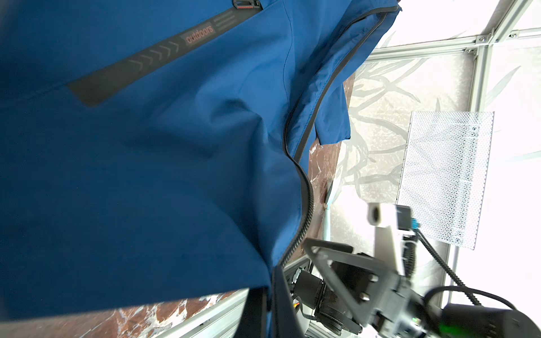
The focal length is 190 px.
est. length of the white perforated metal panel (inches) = 14.5
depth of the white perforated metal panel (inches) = 23.6
